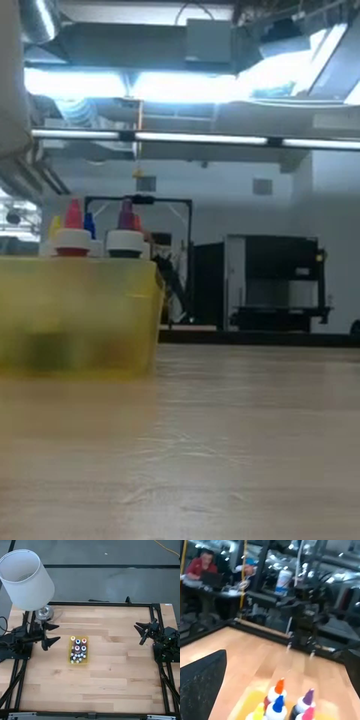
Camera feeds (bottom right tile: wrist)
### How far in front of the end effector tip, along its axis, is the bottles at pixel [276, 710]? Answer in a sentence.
Ignoring sideways offset, the bottles at pixel [276, 710] is ahead of the fingertips along the tool axis by 8.5 centimetres.

